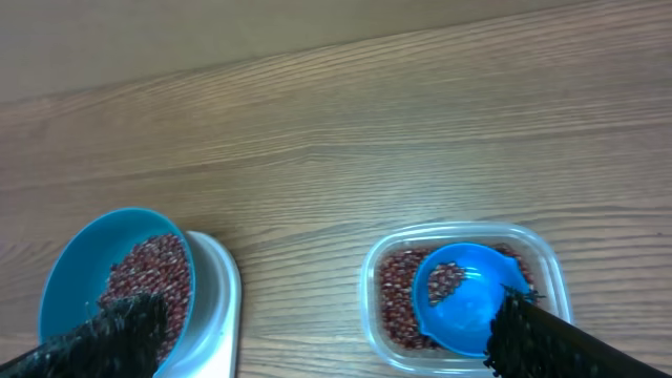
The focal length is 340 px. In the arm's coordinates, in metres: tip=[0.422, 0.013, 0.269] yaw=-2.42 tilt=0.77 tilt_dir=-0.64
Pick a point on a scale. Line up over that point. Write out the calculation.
Scale: pixel (218, 305)
Spot straight below the gripper: (385, 305)
Offset right in the image ≈ -0.171 m
Offset up in the image ≈ -0.001 m
Image right, in the arm's axes = (cos(yaw), sin(yaw)) = (cos(-2.42), sin(-2.42)) = (-0.751, -0.661)
Image up, in the arm's axes = (-sin(yaw), cos(yaw)) = (0.661, -0.751)
Move = offset right * image right + offset up * image up = -0.171 * (-0.751, -0.661) + (-0.001) * (0.661, -0.751) = (0.128, 0.114) m
New position = tip + move = (0.422, 0.013) + (0.128, 0.114) = (0.550, 0.127) m
Distance to move = sqrt(0.128^2 + 0.114^2) = 0.171 m
Lined up before moving (within 0.02 m)? 0.171 >= 0.02, so no
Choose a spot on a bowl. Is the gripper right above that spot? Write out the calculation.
Bowl: pixel (68, 278)
Spot straight below the gripper: (385, 305)
Offset right in the image ≈ -0.318 m
Offset up in the image ≈ 0.024 m
Image right, in the arm's axes = (cos(yaw), sin(yaw)) = (cos(-2.42), sin(-2.42)) = (-0.751, -0.661)
Image up, in the arm's axes = (-sin(yaw), cos(yaw)) = (0.661, -0.751)
Move = offset right * image right + offset up * image up = -0.318 * (-0.751, -0.661) + 0.024 * (0.661, -0.751) = (0.255, 0.192) m
New position = tip + move = (0.422, 0.013) + (0.255, 0.192) = (0.677, 0.205) m
Distance to move = sqrt(0.255^2 + 0.192^2) = 0.319 m
Lined up (within 0.02 m)? 0.319 >= 0.02, so no
